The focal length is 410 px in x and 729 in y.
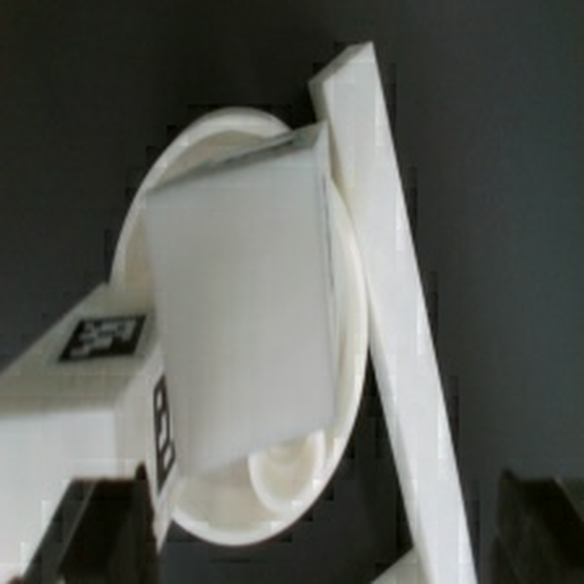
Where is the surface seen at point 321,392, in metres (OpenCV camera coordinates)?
(0.006, 0.013, 0.090)

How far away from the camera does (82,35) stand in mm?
163

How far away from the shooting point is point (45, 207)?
17.0 centimetres

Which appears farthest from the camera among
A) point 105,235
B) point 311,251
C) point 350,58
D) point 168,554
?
point 168,554

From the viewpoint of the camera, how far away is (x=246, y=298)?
0.085m

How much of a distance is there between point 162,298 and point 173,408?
13 millimetres

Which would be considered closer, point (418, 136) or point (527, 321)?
point (418, 136)

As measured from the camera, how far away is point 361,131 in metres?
0.155

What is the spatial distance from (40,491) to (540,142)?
0.217m

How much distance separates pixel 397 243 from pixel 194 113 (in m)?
0.090

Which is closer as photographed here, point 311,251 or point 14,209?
point 311,251

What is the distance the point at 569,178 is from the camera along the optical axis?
20.7 cm

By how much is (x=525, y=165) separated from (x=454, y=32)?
5.3cm

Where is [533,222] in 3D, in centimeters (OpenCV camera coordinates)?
(11.9, -1.8, 20.7)

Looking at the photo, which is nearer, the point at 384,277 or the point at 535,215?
the point at 384,277

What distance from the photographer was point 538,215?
20.7cm

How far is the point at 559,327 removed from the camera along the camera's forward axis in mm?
220

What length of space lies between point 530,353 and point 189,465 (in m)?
0.197

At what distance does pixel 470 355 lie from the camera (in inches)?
8.41

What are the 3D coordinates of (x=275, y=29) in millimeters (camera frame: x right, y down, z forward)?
(-9, -61, 174)

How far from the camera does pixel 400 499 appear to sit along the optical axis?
221 millimetres

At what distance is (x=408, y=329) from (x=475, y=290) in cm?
5.8

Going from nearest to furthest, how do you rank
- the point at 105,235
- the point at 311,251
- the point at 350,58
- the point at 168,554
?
1. the point at 311,251
2. the point at 350,58
3. the point at 105,235
4. the point at 168,554
